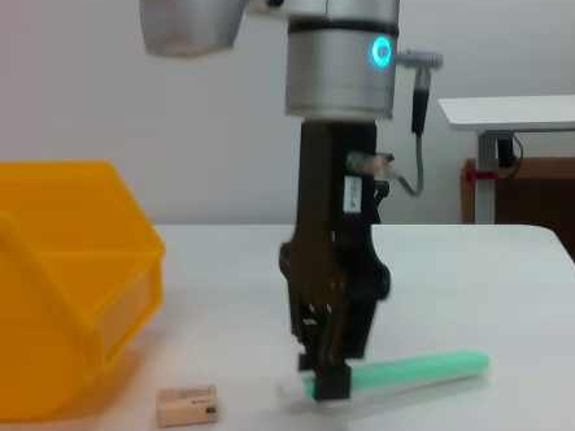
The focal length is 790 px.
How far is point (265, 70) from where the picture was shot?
804mm

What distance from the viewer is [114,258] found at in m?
0.524

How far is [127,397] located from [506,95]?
2430mm

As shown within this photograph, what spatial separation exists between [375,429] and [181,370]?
0.134 m

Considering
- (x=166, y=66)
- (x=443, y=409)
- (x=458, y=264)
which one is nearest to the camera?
(x=443, y=409)

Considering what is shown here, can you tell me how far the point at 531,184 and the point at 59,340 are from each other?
2216 mm

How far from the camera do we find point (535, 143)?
9.363 feet

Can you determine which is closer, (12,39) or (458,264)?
(458,264)

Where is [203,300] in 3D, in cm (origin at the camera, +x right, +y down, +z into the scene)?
(-6.5, 6.5, 61.0)

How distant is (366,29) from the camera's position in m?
0.360

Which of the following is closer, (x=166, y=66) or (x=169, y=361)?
(x=169, y=361)

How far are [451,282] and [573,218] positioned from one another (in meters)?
1.967

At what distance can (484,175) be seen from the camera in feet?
7.287

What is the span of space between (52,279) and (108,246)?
0.133 meters

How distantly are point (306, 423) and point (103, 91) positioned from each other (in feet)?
1.683

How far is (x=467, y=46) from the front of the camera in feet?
8.723

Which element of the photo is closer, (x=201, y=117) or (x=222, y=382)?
(x=222, y=382)

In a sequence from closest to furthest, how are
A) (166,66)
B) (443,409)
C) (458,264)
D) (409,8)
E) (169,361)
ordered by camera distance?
(443,409) < (169,361) < (458,264) < (166,66) < (409,8)

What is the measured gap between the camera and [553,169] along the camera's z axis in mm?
2564

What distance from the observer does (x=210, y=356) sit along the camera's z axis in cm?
51.1

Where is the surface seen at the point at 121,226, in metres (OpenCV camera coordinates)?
(-0.110, 0.007, 0.523)

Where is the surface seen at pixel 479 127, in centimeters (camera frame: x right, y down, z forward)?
(48.1, -22.0, 198.3)

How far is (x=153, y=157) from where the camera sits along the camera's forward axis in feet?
2.757
